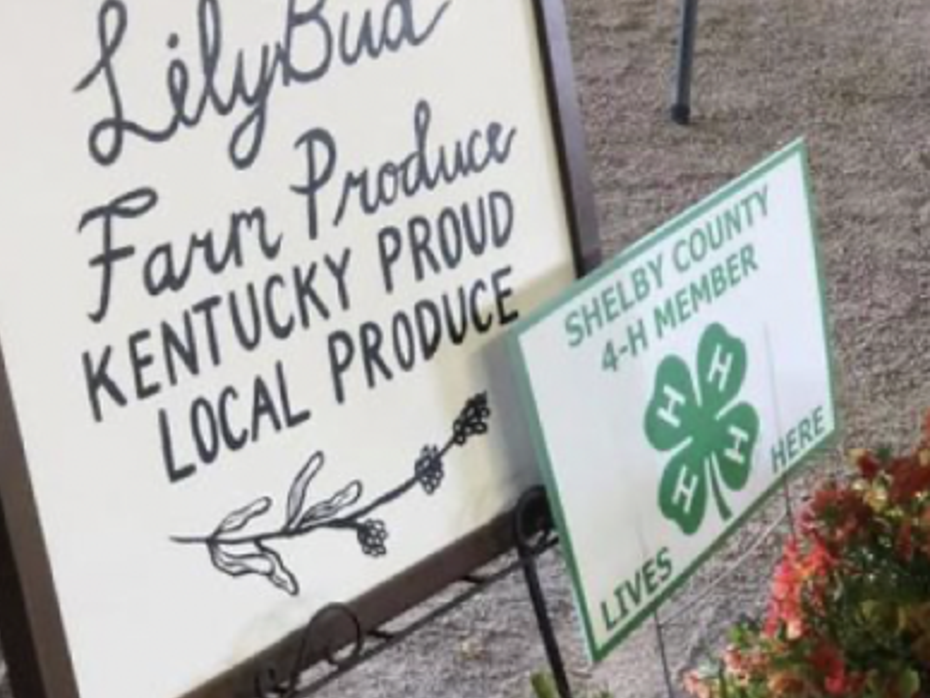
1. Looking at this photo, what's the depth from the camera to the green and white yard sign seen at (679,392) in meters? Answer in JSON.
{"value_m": 2.61}
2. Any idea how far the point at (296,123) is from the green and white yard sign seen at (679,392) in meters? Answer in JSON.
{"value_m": 0.45}
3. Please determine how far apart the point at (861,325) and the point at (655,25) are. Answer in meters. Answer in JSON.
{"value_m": 1.42}
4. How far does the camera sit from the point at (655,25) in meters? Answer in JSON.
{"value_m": 5.58}
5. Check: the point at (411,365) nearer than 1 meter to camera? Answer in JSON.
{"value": false}
